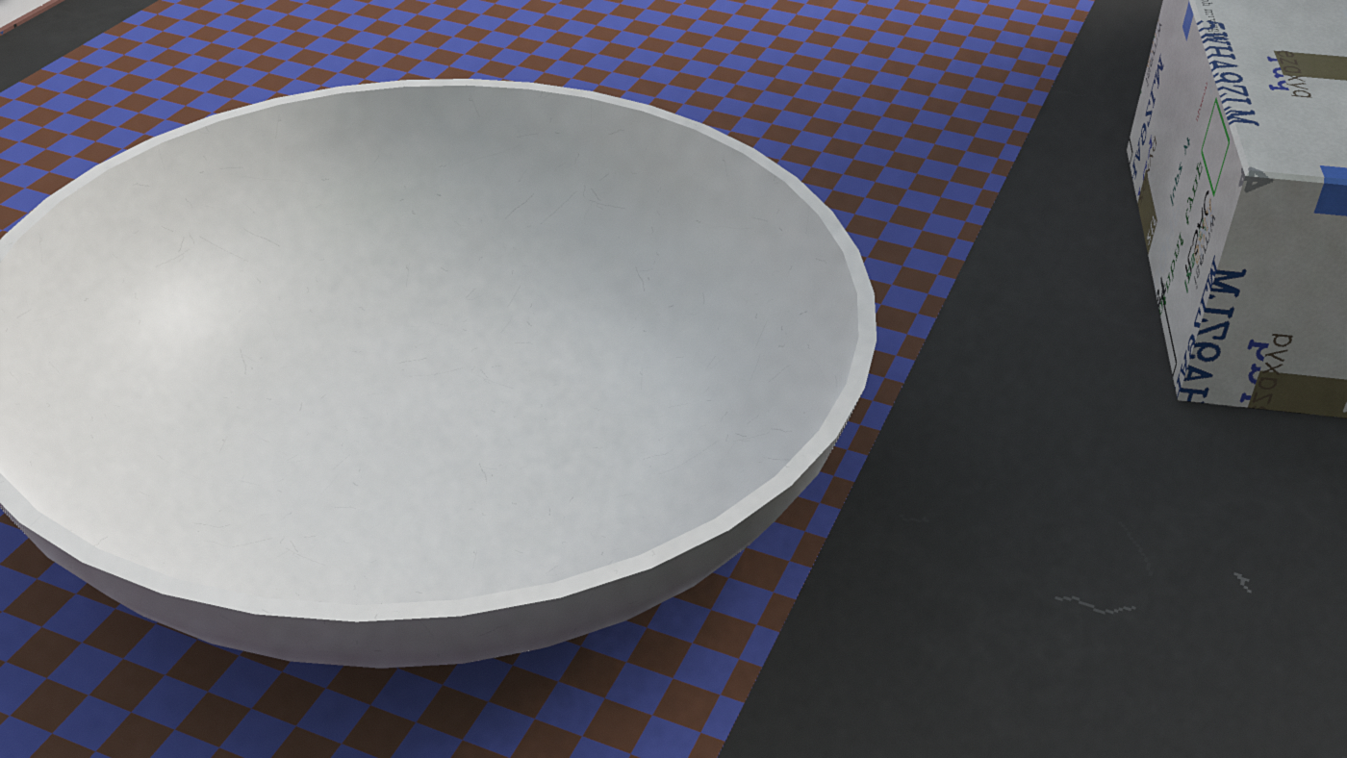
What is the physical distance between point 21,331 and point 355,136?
3.29 inches

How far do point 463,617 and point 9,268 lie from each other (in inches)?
4.73

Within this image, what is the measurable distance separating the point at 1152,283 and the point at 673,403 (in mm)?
122

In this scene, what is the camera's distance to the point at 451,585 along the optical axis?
0.255 m

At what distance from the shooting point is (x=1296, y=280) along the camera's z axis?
285 mm

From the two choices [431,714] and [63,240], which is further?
[63,240]

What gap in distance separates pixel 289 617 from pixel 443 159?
146 millimetres

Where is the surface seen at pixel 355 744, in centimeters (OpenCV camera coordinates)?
(-4.9, 5.7, 23.3)

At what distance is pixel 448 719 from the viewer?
23.8cm

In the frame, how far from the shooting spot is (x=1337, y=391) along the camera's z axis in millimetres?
300

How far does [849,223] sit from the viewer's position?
35.7cm

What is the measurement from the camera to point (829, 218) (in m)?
0.280

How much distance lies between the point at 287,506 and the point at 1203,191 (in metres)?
0.189

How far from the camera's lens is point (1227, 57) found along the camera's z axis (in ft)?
1.018

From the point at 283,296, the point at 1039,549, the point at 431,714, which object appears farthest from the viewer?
the point at 283,296

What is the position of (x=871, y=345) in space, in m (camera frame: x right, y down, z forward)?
(0.033, -0.005, 0.249)

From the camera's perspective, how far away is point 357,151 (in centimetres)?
31.8

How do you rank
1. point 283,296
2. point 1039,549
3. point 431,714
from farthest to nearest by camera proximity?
point 283,296, point 1039,549, point 431,714

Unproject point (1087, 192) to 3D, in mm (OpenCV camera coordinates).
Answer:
(102, -46, 371)

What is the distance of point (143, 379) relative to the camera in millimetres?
282

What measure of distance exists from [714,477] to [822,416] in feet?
0.088

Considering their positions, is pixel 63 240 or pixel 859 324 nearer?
pixel 859 324

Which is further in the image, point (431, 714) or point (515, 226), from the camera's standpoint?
point (515, 226)
